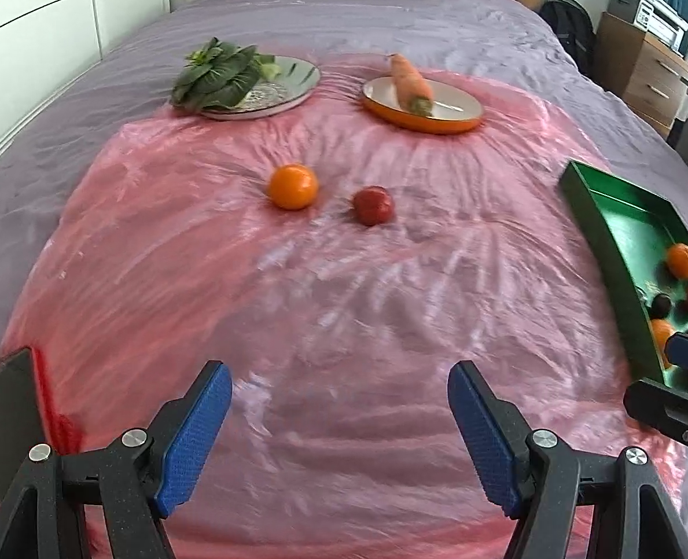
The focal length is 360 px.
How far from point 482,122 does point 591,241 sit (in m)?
0.229

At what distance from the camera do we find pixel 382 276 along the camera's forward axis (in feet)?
0.800

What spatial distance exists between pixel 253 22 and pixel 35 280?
2.566 feet

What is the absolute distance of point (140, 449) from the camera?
0.067 m

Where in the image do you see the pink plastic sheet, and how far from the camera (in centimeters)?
(312, 322), 21.8 centimeters

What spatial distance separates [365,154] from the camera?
341 mm

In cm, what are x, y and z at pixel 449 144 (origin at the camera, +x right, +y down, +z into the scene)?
(12.1, -15.2, 37.0)

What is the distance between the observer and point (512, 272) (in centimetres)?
25.5

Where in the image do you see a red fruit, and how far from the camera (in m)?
[374, 206], 0.277 m

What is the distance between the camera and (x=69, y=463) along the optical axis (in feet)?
0.199

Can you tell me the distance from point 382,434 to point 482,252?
0.162 m

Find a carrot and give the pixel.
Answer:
(422, 105)

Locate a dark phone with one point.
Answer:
(11,420)

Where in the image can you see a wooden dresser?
(641, 67)

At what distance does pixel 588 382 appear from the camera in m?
0.201

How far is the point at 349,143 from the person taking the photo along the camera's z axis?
35.1 centimetres

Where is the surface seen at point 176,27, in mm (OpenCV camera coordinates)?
(-425, -644, 666)

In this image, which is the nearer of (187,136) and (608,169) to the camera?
(187,136)

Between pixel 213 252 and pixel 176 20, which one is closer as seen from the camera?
pixel 213 252

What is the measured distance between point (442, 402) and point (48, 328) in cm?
27.7

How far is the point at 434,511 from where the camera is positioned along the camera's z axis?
0.154 meters
